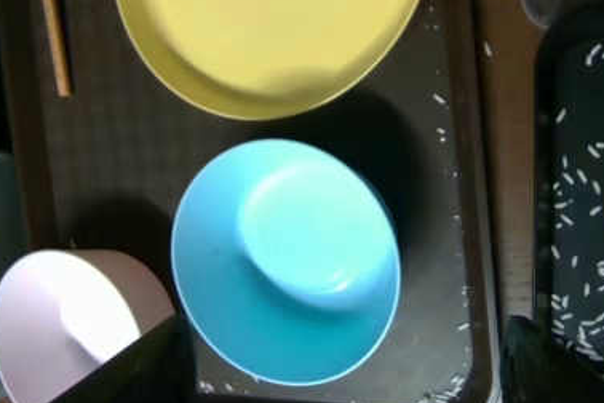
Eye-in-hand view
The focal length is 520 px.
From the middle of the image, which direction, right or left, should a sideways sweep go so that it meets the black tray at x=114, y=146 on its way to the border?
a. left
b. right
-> a
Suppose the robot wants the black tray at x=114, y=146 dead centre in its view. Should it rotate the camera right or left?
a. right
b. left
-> b
